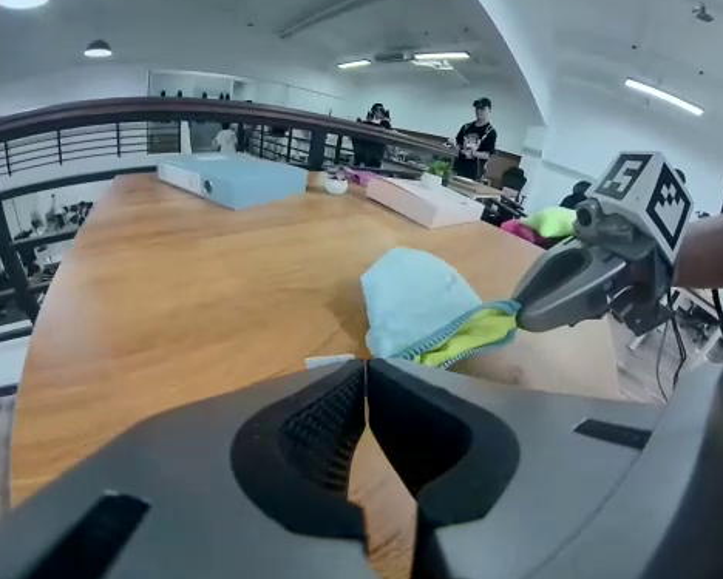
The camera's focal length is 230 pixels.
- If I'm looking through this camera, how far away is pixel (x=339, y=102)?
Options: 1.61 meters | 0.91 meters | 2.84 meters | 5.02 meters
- 5.02 meters
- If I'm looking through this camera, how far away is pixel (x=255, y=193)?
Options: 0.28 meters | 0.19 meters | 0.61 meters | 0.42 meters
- 0.42 meters
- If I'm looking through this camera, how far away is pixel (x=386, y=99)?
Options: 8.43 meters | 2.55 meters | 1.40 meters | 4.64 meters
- 4.64 meters
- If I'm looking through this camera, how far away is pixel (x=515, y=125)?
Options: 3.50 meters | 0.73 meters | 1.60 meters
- 3.50 meters
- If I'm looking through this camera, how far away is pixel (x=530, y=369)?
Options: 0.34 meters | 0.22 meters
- 0.22 meters
